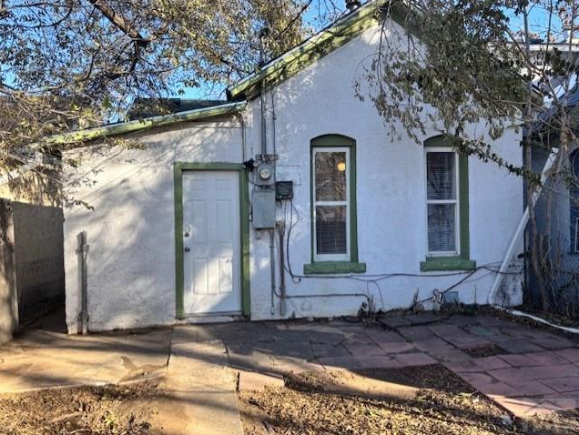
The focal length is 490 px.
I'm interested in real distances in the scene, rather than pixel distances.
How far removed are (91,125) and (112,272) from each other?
6.54 ft

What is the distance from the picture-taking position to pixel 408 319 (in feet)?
23.0

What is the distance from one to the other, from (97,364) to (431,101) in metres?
4.91

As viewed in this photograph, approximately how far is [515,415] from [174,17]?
19.8 ft

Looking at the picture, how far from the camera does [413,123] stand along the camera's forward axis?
674 cm

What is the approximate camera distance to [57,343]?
6.21 m

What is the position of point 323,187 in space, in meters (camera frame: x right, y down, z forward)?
(0.52, -0.46, 7.40)

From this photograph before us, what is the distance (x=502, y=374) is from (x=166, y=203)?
183 inches

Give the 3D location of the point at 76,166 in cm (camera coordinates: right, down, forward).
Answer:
(-269, -64, 620)

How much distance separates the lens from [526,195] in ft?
25.7

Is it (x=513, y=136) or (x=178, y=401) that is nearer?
(x=178, y=401)

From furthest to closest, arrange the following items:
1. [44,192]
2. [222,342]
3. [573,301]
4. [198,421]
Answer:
1. [44,192]
2. [573,301]
3. [222,342]
4. [198,421]

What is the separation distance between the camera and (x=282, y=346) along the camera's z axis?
591cm

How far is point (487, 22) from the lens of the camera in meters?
5.76

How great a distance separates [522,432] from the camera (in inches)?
148

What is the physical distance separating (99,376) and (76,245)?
233 centimetres

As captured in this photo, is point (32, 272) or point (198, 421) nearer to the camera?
point (198, 421)

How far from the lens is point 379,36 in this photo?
7.41m

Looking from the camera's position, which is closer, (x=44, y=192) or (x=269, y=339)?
(x=269, y=339)

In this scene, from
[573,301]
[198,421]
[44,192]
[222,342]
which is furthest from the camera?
[44,192]

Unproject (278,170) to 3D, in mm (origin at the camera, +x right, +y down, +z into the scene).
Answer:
(-164, -677, 7081)

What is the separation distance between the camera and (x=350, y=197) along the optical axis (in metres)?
7.36

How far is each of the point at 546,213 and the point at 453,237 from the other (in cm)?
149
